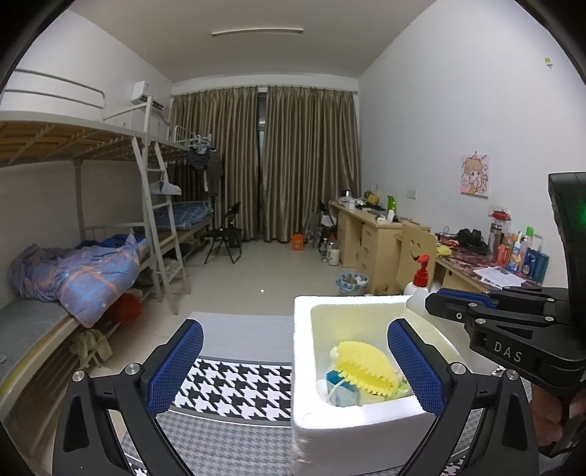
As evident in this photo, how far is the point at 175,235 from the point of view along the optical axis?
72.89 inches

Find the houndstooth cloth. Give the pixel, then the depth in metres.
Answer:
[234,388], 0.305 metres

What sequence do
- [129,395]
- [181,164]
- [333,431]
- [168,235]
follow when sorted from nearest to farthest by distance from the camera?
[129,395] → [333,431] → [168,235] → [181,164]

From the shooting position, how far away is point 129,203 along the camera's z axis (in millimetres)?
2444

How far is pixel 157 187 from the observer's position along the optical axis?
1654 mm

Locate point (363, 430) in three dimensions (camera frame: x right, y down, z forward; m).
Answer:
(0.046, 0.118, 0.113)

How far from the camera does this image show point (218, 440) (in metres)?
0.21

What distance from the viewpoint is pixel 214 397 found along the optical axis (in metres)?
0.28

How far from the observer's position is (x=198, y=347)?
102 millimetres

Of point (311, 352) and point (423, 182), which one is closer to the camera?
point (311, 352)

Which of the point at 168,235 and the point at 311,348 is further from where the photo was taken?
the point at 168,235

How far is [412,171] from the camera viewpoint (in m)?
2.06

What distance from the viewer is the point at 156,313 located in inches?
64.91

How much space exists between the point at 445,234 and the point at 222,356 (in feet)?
5.36

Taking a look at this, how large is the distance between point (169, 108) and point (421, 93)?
157.63 inches

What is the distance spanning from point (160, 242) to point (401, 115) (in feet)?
9.33

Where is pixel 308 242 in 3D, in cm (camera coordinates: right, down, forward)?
(21.9, -20.9, 375.1)

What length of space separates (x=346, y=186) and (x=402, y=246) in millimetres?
2635
